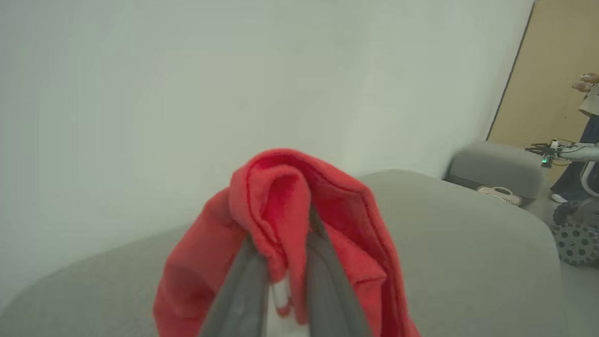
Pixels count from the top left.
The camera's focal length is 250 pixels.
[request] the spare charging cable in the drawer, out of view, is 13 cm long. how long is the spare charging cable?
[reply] the spare charging cable is 13 cm long.
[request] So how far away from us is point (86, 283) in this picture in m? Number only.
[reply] 0.236
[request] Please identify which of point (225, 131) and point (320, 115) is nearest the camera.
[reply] point (225, 131)
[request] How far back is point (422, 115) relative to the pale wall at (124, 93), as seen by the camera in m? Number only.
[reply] 0.586
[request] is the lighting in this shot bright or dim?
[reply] fairly dim
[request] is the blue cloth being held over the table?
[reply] the cloth over the table is actually red, not blue.
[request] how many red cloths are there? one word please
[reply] one
